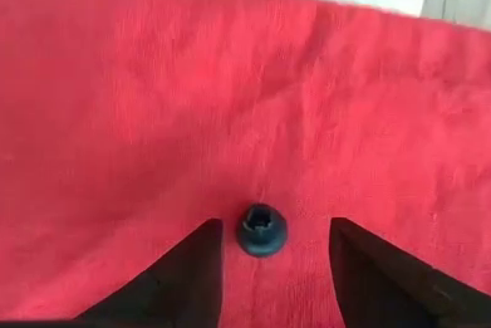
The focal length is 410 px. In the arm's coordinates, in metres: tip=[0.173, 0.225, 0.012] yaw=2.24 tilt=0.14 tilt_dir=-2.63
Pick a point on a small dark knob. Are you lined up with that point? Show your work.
Small dark knob: at (260, 229)
Going straight down, the gripper lands at: (281, 228)
Offset right in the picture ≈ -0.006 m
Offset up in the picture ≈ 0.001 m
Picture right, in the arm's axes = (cos(yaw), sin(yaw)) = (cos(2.24), sin(2.24)) = (-0.620, 0.784)
Picture up, in the arm's axes = (-sin(yaw), cos(yaw)) = (-0.784, -0.620)
Move = offset right × picture right + offset up × picture up = -0.006 × (-0.620, 0.784) + 0.001 × (-0.784, -0.620) = (0.003, -0.005) m
New position = tip + move = (0.173, 0.225) + (0.003, -0.005) = (0.176, 0.220) m
Length of the move = √(0.003² + (-0.005)²) = 0.006 m
Lined up (within 0.02 m)? 0.006 < 0.02, so yes
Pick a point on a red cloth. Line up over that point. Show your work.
Red cloth: at (23, 114)
Going straight down, the gripper lands at: (281, 228)
Offset right in the picture ≈ -0.069 m
Offset up in the picture ≈ 0.032 m
Picture right, in the arm's axes = (cos(yaw), sin(yaw)) = (cos(2.24), sin(2.24)) = (-0.620, 0.784)
Picture up, in the arm's axes = (-sin(yaw), cos(yaw)) = (-0.784, -0.620)
Move = offset right × picture right + offset up × picture up = -0.069 × (-0.620, 0.784) + 0.032 × (-0.784, -0.620) = (0.018, -0.074) m
New position = tip + move = (0.173, 0.225) + (0.018, -0.074) = (0.191, 0.151) m
Length of the move = √(0.018² + (-0.074)²) = 0.076 m
Lined up before moving (within 0.02 m)? 0.076 ≥ 0.02, so no
